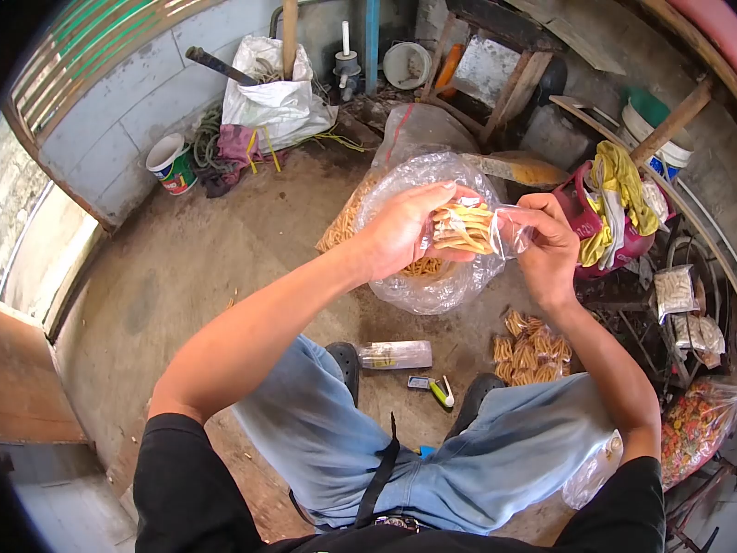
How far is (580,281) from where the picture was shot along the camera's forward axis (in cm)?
85.2

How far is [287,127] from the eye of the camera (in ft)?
2.979

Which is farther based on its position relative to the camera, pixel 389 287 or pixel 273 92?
pixel 273 92

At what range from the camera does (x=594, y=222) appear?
46.7 cm

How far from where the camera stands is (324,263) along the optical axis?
10.02 inches

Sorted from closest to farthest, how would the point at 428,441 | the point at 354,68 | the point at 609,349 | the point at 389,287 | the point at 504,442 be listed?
the point at 609,349
the point at 504,442
the point at 389,287
the point at 428,441
the point at 354,68

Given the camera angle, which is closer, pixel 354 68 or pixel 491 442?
pixel 491 442

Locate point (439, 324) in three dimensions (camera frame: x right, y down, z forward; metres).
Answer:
(0.200, 0.137, 0.779)

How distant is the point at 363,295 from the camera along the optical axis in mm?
800

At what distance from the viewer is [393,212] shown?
0.249 meters

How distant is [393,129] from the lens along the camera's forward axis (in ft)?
2.732

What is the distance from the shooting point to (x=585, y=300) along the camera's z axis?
85.7cm

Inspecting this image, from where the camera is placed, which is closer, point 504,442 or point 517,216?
point 517,216

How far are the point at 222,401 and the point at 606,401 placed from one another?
448 millimetres

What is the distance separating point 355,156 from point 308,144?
0.200 metres

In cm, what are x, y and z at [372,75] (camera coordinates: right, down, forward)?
(-0.8, -88.9, 102.3)

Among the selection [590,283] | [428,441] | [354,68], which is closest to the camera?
[428,441]

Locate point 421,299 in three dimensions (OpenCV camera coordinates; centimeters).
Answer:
(12.2, 5.2, 64.1)

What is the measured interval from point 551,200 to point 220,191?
1.007 meters

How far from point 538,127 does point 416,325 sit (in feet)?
3.018

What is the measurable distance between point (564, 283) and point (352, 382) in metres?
0.563

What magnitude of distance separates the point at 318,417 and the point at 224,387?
0.448ft

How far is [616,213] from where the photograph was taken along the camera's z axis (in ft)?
1.521
